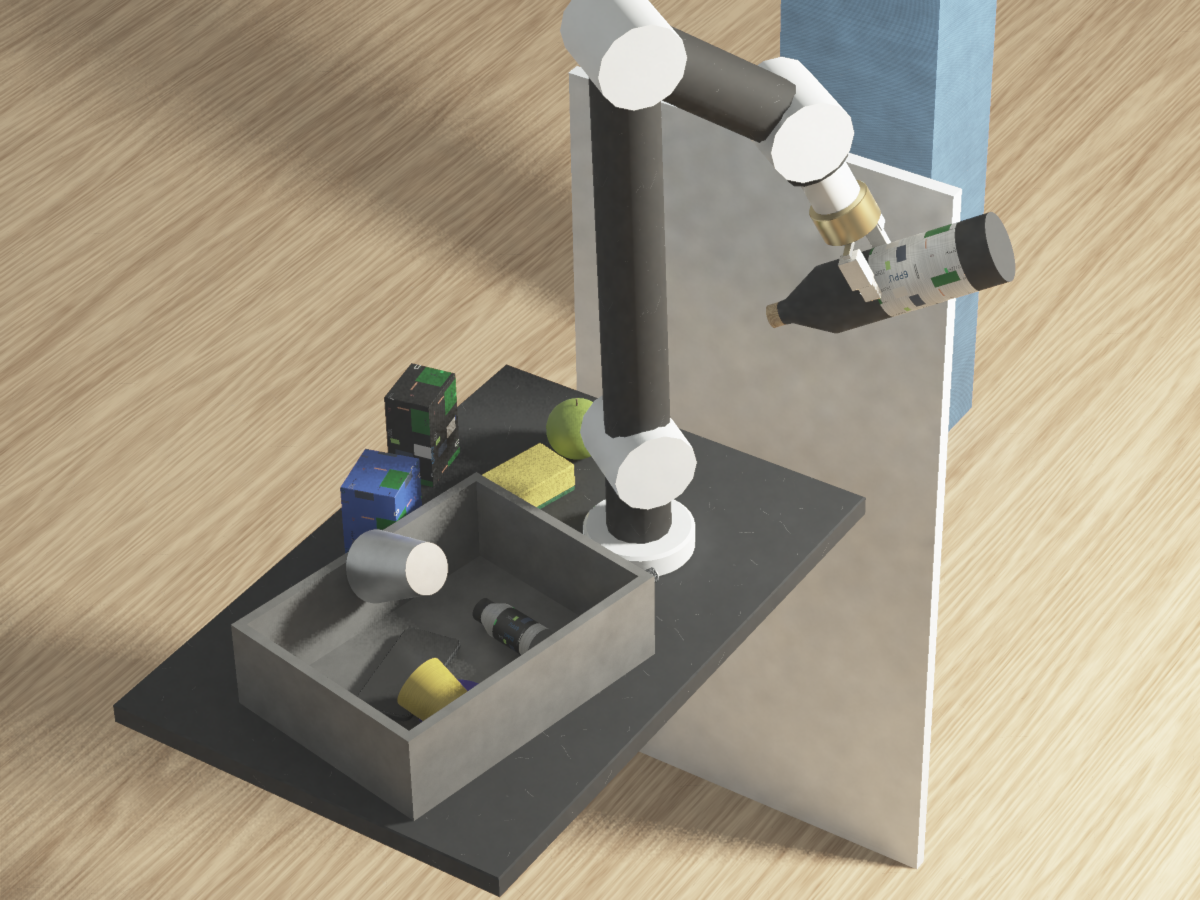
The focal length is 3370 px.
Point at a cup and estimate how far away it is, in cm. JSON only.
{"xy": [394, 567], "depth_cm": 395.9}
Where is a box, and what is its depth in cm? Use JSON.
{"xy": [424, 420], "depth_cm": 426.5}
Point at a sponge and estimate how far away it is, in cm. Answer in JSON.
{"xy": [535, 476], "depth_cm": 427.5}
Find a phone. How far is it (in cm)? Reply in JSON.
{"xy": [402, 667], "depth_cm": 401.9}
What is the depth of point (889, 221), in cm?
427.9
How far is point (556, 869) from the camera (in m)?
4.90
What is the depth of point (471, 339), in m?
5.98
